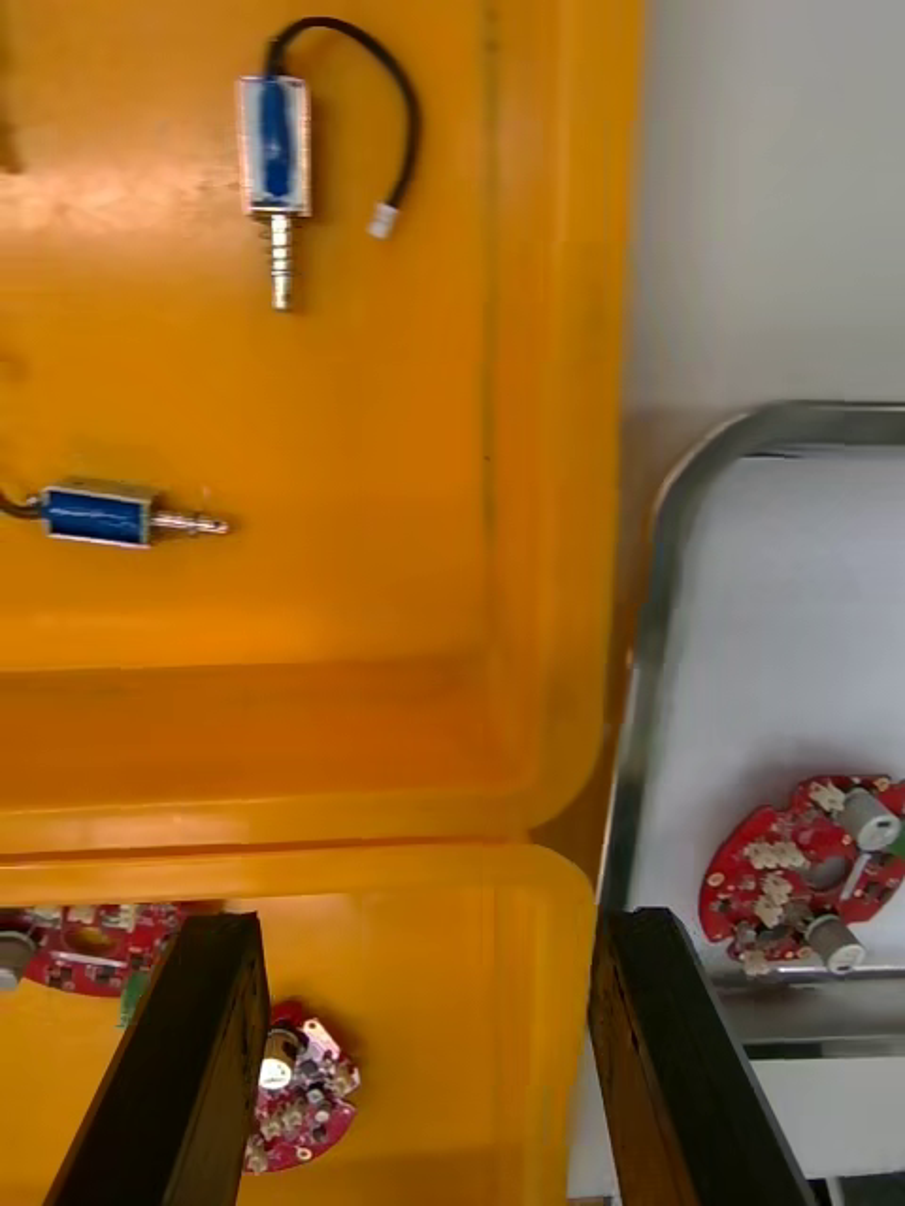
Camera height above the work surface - 22 centimetres
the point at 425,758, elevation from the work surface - 5 centimetres
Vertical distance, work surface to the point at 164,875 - 6 centimetres
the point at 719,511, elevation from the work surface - 0 centimetres
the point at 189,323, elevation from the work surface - 0 centimetres
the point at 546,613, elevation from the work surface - 7 centimetres
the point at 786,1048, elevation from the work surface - 3 centimetres
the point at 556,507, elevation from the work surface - 7 centimetres
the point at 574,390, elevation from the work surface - 7 centimetres
